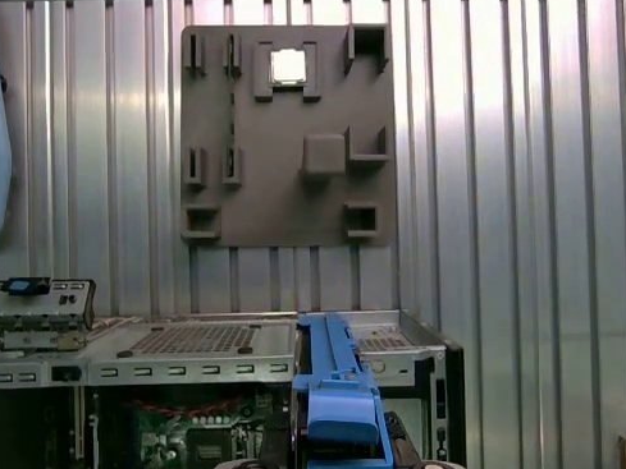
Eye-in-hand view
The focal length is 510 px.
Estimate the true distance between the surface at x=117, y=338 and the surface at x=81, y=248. 0.137 m
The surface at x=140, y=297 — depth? 0.493 m
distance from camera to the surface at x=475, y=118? 0.505 m
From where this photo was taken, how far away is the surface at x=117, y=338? 0.396 m
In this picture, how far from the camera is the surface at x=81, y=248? 0.491 m
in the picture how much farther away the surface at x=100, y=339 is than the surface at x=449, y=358 0.057 m
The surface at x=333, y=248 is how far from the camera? 0.500 m
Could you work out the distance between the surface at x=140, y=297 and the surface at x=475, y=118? 0.376 m
